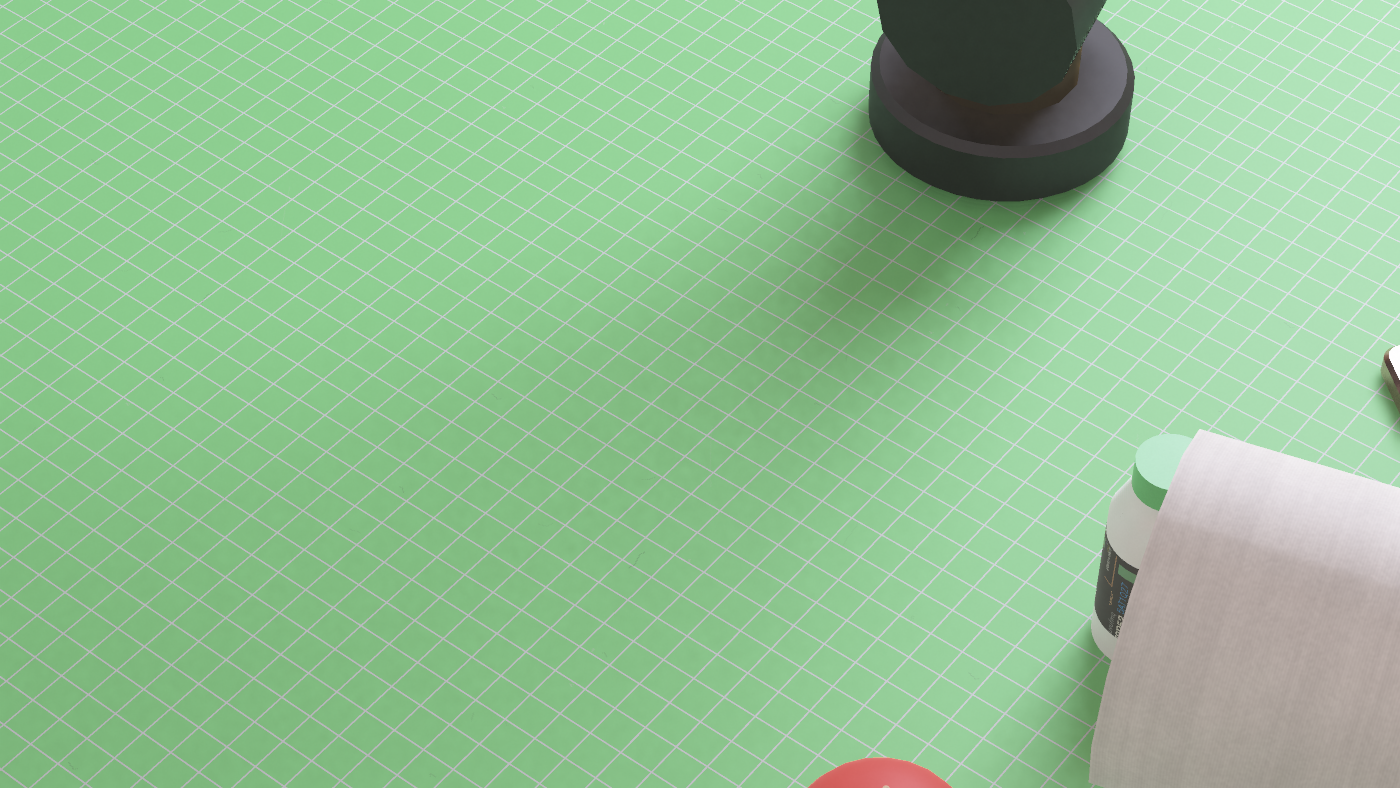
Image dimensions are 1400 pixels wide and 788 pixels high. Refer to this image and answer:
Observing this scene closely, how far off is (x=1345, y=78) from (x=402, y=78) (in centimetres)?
47.1

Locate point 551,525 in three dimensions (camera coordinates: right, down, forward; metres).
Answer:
(-0.063, 0.056, 1.201)

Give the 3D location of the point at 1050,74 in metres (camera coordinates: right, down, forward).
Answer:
(0.160, -0.146, 1.280)

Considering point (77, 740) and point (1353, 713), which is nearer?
point (1353, 713)

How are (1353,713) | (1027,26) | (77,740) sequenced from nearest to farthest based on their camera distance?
(1353,713)
(77,740)
(1027,26)

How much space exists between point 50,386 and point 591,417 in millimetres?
243

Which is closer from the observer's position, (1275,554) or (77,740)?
(1275,554)

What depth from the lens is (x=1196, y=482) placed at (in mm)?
465

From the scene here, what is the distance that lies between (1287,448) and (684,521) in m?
0.267

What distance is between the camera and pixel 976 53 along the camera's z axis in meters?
1.290

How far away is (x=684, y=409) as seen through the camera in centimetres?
124.8

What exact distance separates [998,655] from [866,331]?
0.194m

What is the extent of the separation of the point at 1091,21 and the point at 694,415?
256 millimetres

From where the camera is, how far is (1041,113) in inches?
52.48

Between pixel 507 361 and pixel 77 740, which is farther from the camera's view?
pixel 507 361

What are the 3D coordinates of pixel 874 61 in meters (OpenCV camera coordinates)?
(0.085, -0.161, 1.363)

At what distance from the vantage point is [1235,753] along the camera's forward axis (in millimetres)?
456

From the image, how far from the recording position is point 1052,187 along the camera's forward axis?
1.335 metres

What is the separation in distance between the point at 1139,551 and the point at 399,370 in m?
0.357

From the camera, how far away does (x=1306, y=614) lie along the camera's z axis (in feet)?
1.478

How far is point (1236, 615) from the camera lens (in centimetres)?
45.2

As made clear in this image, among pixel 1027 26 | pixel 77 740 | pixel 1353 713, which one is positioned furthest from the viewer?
pixel 1027 26

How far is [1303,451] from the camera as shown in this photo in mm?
1230
